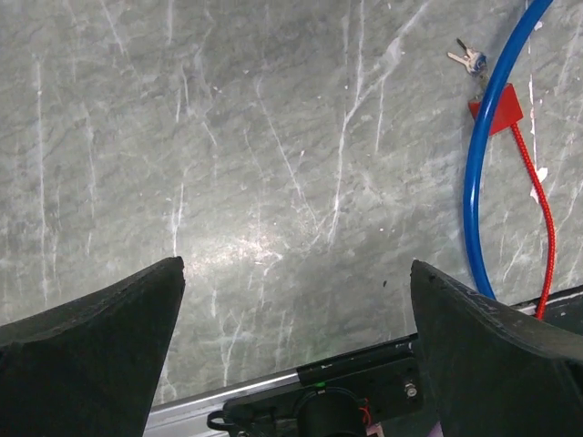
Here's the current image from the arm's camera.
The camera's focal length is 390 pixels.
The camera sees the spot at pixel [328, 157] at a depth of 32.7 cm.
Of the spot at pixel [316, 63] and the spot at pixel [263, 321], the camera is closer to the spot at pixel [316, 63].
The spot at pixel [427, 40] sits 30.5 cm from the camera.
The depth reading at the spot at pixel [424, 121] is 32.4 cm.
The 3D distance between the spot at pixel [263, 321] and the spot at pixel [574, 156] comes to 32.3 cm.
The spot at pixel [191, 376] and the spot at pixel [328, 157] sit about 24.5 cm from each other.
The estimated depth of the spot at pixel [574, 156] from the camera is 34.3 cm.
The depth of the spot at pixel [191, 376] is 38.1 cm.
